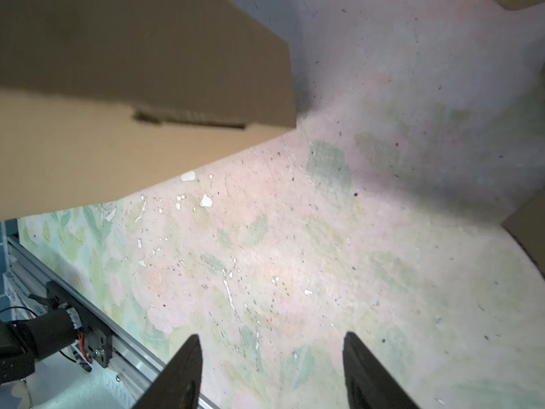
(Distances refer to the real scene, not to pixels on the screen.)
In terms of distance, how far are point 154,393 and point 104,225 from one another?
13.42 inches

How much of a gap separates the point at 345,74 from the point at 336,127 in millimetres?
34

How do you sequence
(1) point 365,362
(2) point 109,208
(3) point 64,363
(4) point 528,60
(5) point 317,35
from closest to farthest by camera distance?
(1) point 365,362, (4) point 528,60, (5) point 317,35, (2) point 109,208, (3) point 64,363

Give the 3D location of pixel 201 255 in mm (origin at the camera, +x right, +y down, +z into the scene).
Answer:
(-77, 53, 249)

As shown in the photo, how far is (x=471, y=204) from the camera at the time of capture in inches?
5.61

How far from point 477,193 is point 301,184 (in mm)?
110

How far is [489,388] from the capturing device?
14.7 cm

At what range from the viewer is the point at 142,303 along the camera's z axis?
1.018 feet

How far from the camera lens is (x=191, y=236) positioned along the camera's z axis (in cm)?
25.2

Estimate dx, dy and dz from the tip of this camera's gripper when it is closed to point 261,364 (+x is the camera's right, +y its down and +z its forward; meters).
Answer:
(-0.008, 0.099, 0.136)

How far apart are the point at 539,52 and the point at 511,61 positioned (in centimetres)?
1.1

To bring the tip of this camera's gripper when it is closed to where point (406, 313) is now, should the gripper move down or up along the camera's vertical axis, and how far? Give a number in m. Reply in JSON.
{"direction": "down", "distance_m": 0.019}

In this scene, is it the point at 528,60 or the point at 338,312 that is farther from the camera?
the point at 338,312

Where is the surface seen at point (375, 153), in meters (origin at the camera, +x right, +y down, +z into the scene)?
(0.071, -0.033, 0.163)

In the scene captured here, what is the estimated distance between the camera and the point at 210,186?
0.232 m

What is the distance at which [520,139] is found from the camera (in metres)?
0.130

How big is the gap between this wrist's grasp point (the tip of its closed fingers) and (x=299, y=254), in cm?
10.8

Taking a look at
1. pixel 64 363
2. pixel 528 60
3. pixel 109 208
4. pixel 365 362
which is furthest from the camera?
pixel 64 363

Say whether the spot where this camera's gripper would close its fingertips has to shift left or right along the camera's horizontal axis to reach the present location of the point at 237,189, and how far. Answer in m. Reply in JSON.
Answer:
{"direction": "left", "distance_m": 0.030}

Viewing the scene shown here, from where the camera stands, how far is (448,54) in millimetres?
140

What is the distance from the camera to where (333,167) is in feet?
0.579

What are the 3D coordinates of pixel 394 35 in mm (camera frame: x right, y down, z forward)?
(77, -100, 151)

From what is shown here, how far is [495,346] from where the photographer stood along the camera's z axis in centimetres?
14.4

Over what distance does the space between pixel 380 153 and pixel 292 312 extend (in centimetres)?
14.3

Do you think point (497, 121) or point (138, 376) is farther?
point (138, 376)

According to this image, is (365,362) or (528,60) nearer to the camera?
(365,362)

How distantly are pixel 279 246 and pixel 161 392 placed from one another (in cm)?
14.7
